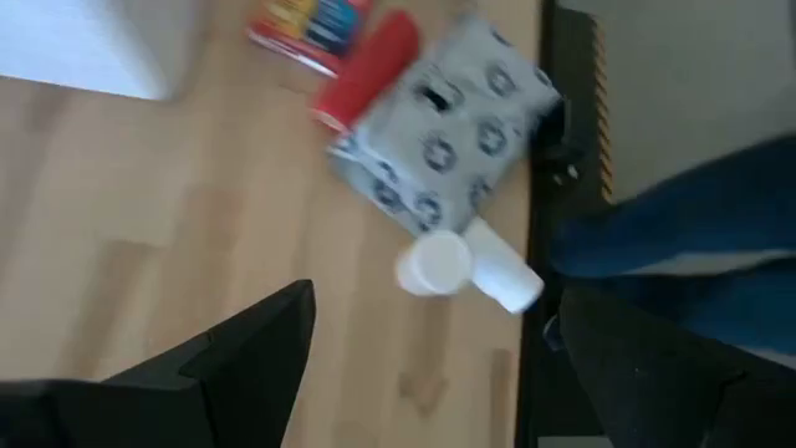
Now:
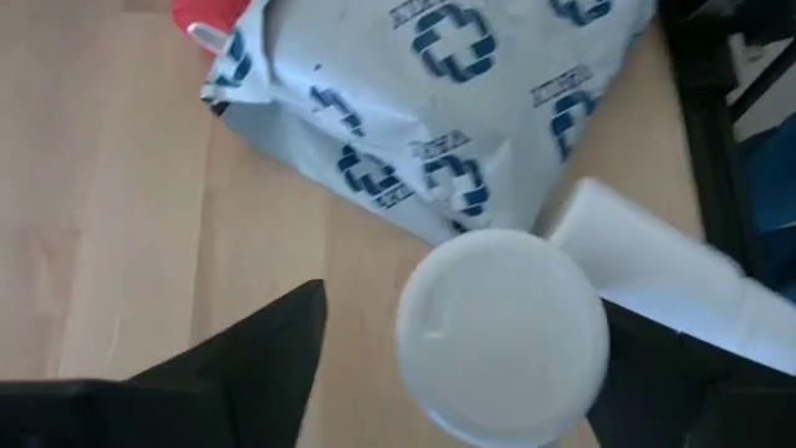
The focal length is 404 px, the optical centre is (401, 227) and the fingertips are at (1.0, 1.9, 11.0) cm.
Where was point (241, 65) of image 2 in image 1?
[353, 145]
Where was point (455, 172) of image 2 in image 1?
[429, 205]
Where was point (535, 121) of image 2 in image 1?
[463, 191]
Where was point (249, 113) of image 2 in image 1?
[341, 159]
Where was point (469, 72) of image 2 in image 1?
[443, 168]
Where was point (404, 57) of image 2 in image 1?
[420, 158]
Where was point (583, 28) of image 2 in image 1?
[491, 157]
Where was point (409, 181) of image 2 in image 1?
[407, 204]
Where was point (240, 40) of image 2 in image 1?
[355, 134]
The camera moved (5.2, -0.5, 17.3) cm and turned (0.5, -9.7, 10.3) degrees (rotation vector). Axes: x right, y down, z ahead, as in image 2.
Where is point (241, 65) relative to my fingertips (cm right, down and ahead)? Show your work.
Match in image 1: (353, 145)
Lens distortion: small
Corrected for the turn = (353, 145) rotated by (-0.5, 9.7, -10.3) degrees = (408, 153)
Disparity in x = 408 − 241 = 167 px
Pixels from centre = 408 − 401 = 7 px
Depth = (focal length × move right − pixels from centre × move ahead) / disparity = (404 × 5.2 − 7 × 17.3) / 167 = (2100.8 − 121.1) / 167 = 1979.7 / 167 = 11.9 cm
Right of the camera = (x − centre x) × depth / focal length = (241 − 401) × 11.9 / 404 = -4.7 cm
Down from the camera = (y − centre y) × depth / focal length = (65 − 227) × 11.9 / 404 = -4.8 cm
From the fingertips = (right, down, depth) − fingertips = (-4.7, -4.8, 11.9) − (1.0, 1.9, 11.0) = (-5.7, -6.7, 0.9) cm
Would closing now pinch that exact spot? no
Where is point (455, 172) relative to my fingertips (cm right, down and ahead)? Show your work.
Match in image 1: (429, 205)
Lens distortion: small
Corrected for the turn = (429, 205) rotated by (-0.5, 9.7, -10.3) degrees = (495, 197)
Disparity in x = 495 − 455 = 40 px
Pixels from centre = 495 − 401 = 94 px
Depth = (focal length × move right − pixels from centre × move ahead) / disparity = (404 × 5.2 − 94 × 17.3) / 40 = (2100.8 − 1626.2) / 40 = 474.6 / 40 = 11.9 cm
Right of the camera = (x − centre x) × depth / focal length = (455 − 401) × 11.9 / 404 = 1.6 cm
Down from the camera = (y − centre y) × depth / focal length = (172 − 227) × 11.9 / 404 = -1.6 cm
From the fingertips = (right, down, depth) − fingertips = (1.6, -1.6, 11.9) − (1.0, 1.9, 11.0) = (0.6, -3.5, 0.9) cm
Would closing now pinch that exact spot? no
